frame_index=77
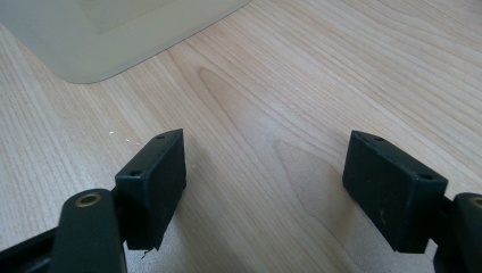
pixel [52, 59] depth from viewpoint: 11.8 centimetres
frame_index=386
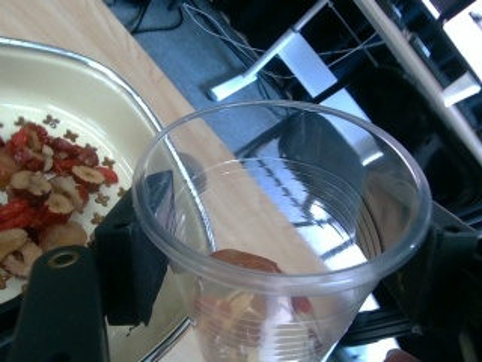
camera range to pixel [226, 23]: 196.5 centimetres
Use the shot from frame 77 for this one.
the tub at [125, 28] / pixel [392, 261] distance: 15.4 centimetres
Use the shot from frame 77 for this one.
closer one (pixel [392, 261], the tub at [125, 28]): Pixel [392, 261]
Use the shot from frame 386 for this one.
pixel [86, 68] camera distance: 15.7 centimetres
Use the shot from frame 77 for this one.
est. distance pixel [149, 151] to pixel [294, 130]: 6.9 centimetres
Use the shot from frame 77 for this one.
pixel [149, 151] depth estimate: 7.5 centimetres
